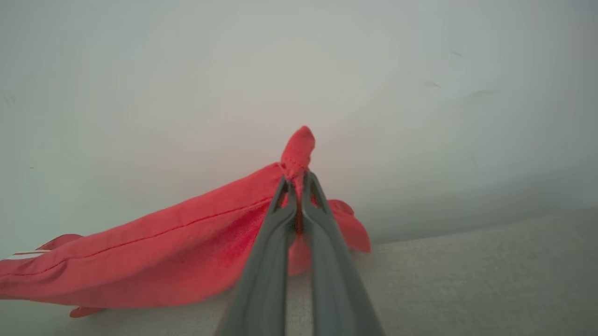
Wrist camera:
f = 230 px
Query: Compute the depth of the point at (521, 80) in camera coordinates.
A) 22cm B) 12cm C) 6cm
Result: A
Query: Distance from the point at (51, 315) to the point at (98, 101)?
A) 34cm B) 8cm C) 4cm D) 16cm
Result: A
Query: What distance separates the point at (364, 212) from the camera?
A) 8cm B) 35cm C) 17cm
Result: B
